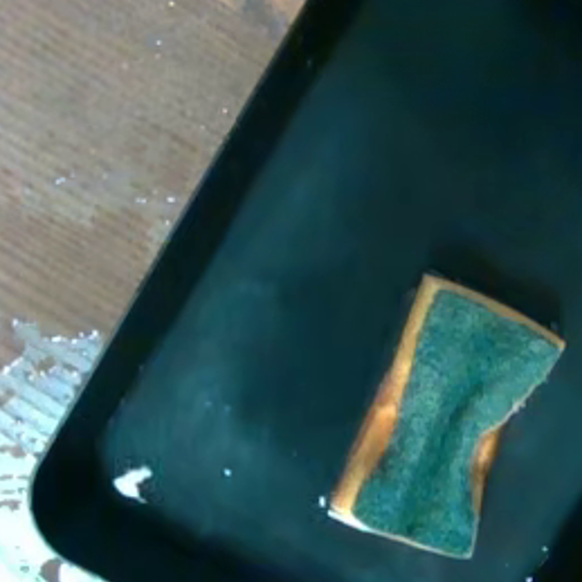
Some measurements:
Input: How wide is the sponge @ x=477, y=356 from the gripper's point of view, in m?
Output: 0.046 m
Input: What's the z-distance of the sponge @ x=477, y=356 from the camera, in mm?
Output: 251 mm
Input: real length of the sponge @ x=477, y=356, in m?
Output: 0.089 m
